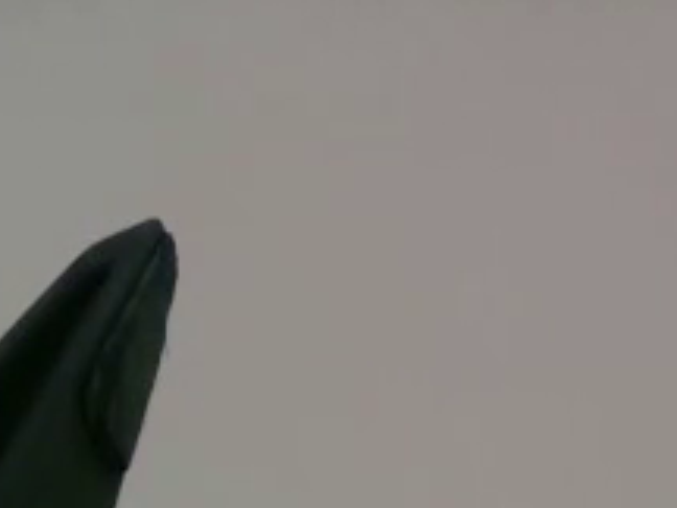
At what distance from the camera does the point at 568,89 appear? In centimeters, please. 50.2 centimeters, roughly.
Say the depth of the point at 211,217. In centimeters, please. Somewhere near 45.6 centimeters.
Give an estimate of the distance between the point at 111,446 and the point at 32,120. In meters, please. The distance is about 0.452 meters.
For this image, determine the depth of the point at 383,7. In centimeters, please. It's about 57.8 centimeters away.
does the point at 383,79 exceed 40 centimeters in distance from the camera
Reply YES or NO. YES
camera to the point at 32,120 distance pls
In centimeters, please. Estimated at 52.9 centimeters.
